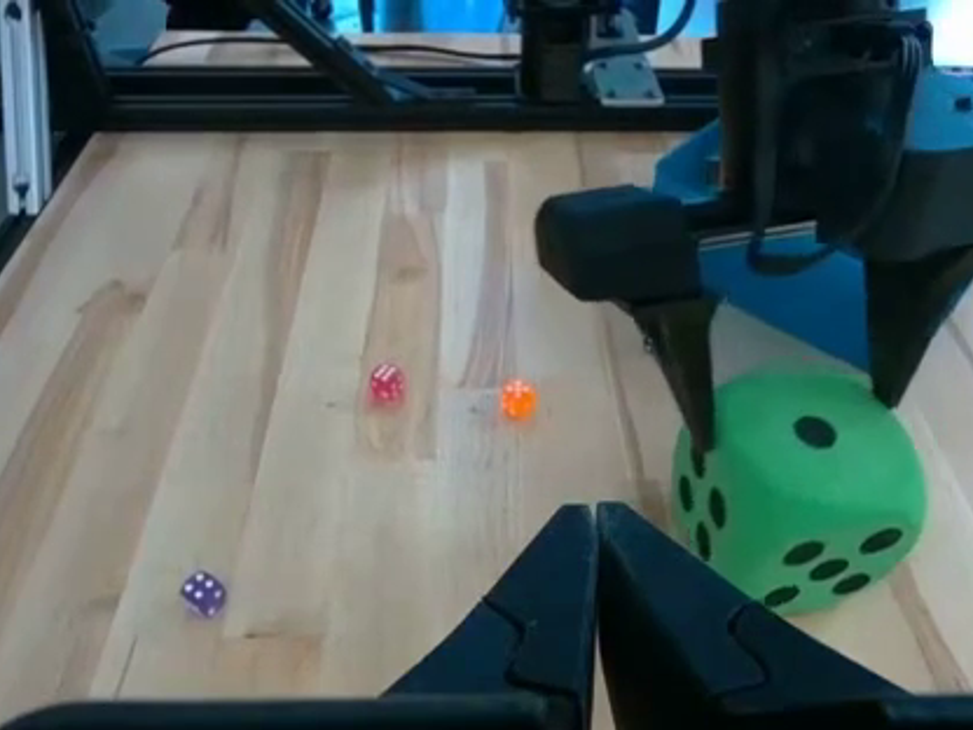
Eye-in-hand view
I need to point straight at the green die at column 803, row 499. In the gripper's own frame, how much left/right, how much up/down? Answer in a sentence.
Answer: The alignment correction needed for the green die at column 803, row 499 in the tool frame is 86 mm to the right and 70 mm down.
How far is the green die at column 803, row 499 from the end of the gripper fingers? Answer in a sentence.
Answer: The gap from the gripper tips to the green die at column 803, row 499 is around 190 mm.
